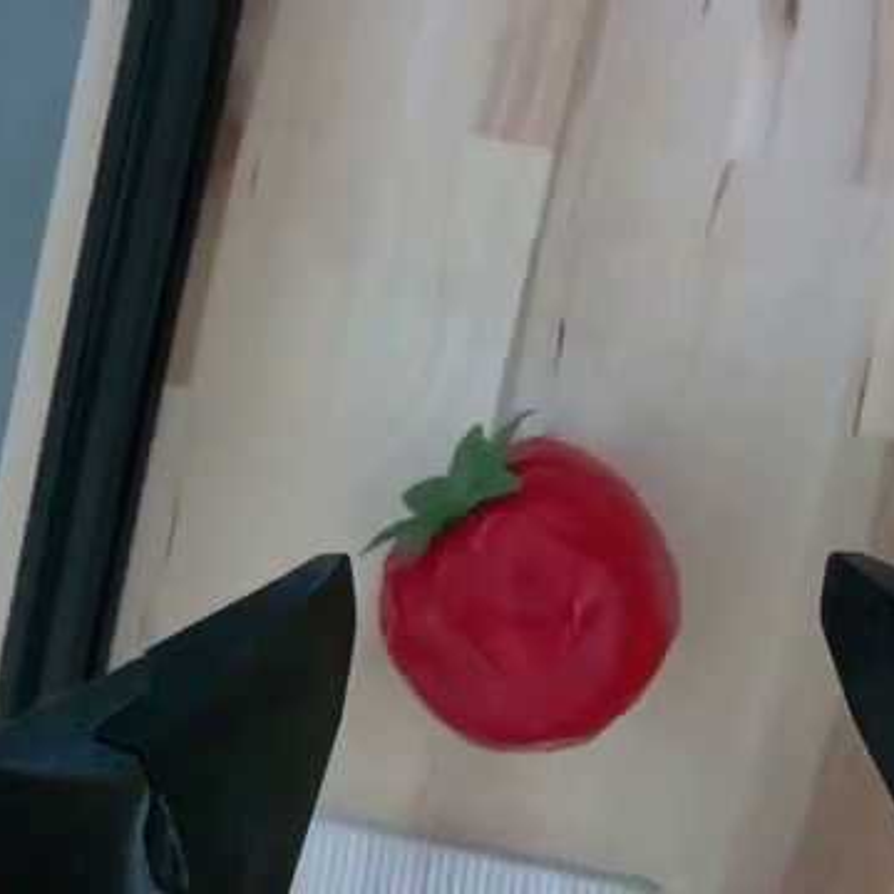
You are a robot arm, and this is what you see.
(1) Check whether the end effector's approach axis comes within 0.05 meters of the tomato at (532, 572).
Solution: yes
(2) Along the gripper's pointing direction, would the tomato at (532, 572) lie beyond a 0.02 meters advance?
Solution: yes
